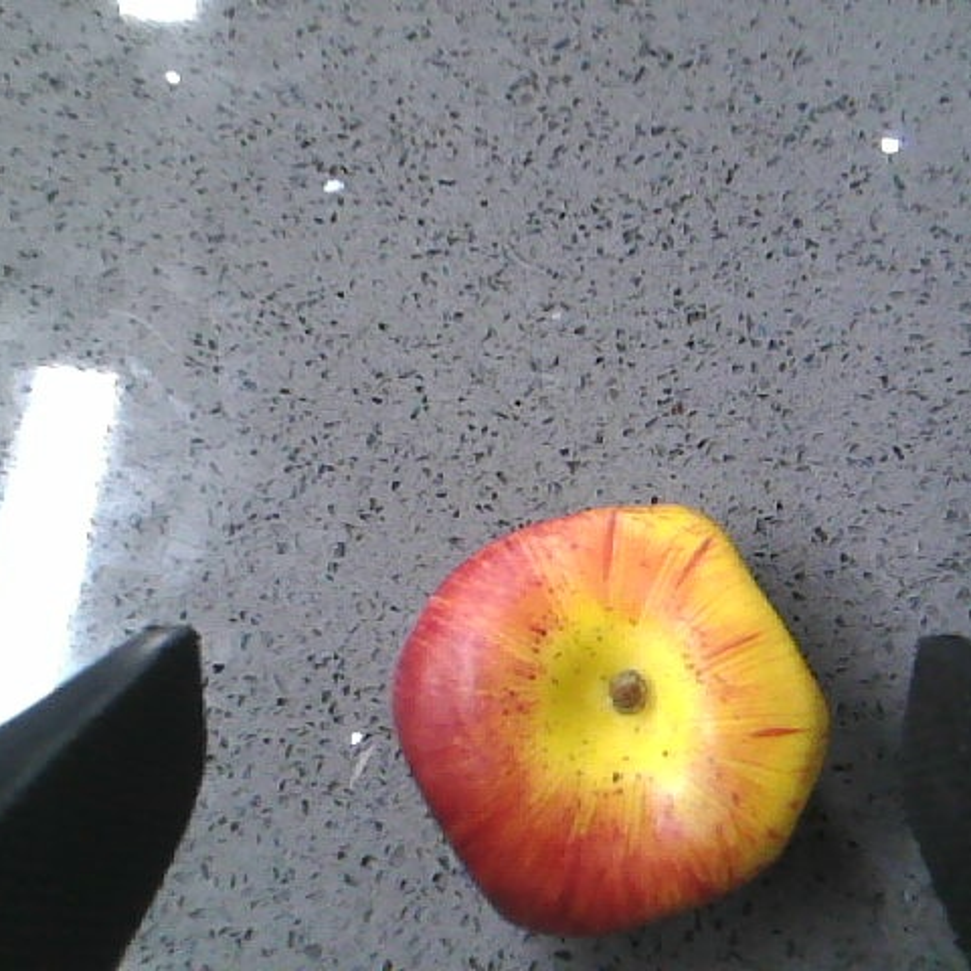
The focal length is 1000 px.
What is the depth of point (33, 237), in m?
0.232
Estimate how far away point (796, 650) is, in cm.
15.0
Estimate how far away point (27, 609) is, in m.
0.209
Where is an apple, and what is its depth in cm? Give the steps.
Pixel: (611, 717)
Endpoints: (508, 536), (708, 899)
Span in the image = √((708 − 508)² + (899 − 536)²) = 414 px
Actual span ≈ 6.0 cm
Depth = focal length × actual span / span in the image = 1000 × 6.0 / 414 = 14.5 cm
